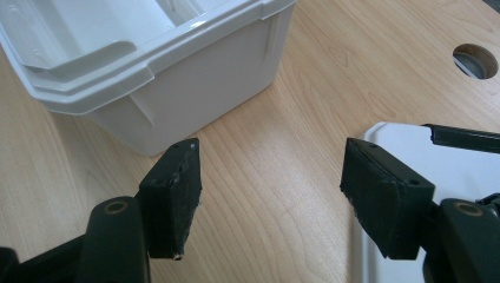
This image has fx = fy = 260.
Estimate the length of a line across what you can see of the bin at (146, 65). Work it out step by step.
True size ≈ 18.2 cm
Edges: (20, 77), (272, 77)
Size in pixels = 272 - 20 = 252 px
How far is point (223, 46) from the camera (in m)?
0.159
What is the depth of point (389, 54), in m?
0.294
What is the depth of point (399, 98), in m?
0.274
